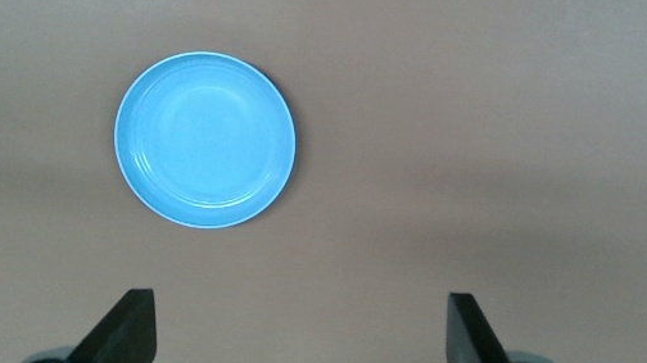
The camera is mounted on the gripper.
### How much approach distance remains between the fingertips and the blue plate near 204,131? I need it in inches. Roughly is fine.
16in more.

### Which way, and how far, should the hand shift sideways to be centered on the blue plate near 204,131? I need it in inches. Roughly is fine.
Best guess: 5in to the left.

